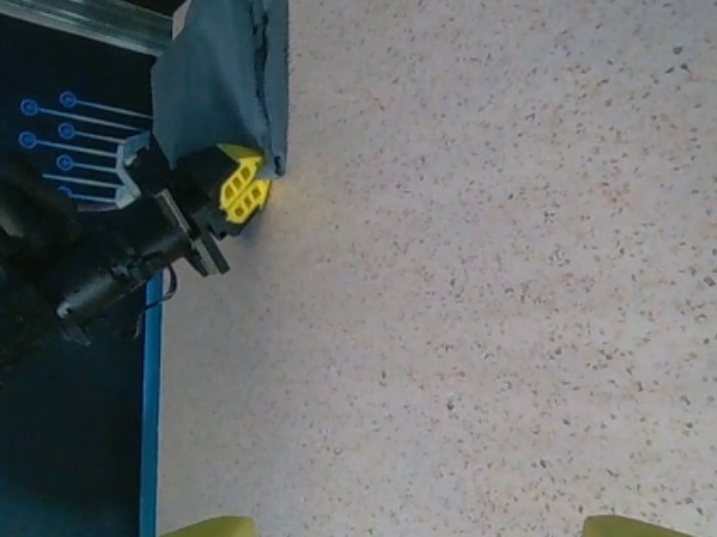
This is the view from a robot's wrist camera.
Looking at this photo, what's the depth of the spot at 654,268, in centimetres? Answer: Roughly 29.1 centimetres.
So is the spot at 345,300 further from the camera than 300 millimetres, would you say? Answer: Yes.
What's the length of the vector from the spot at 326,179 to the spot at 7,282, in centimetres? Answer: Around 23.2 centimetres, point to point.
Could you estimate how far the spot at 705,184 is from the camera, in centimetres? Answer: Roughly 27.5 centimetres from the viewpoint.
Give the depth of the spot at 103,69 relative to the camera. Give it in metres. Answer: 0.821 metres, roughly.
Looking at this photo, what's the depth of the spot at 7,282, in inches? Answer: The spot at 7,282 sits about 18.5 inches away.
